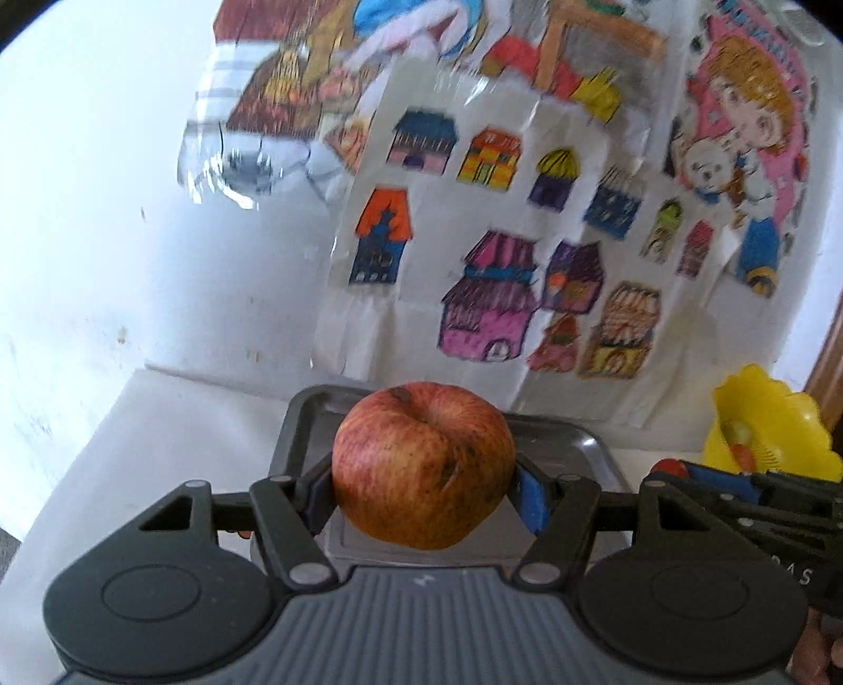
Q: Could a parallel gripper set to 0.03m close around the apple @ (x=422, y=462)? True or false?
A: false
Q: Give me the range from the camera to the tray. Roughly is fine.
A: 0.37m
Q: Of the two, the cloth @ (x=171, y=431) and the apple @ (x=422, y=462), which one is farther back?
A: the cloth
